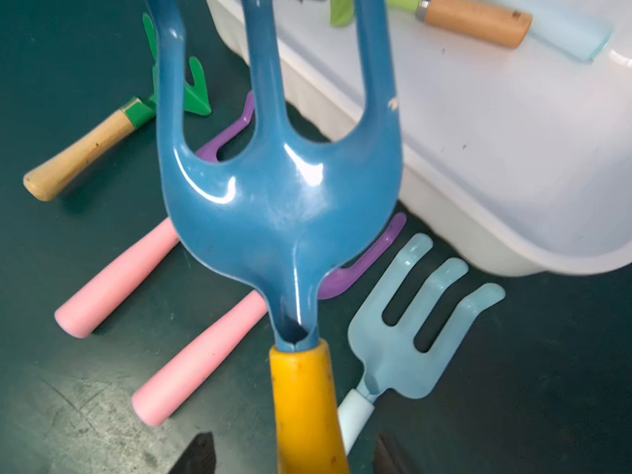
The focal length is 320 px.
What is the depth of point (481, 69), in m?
0.284
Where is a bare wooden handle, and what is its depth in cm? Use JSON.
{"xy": [50, 177], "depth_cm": 24.7}
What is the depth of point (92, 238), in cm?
25.9
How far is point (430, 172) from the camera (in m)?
0.191
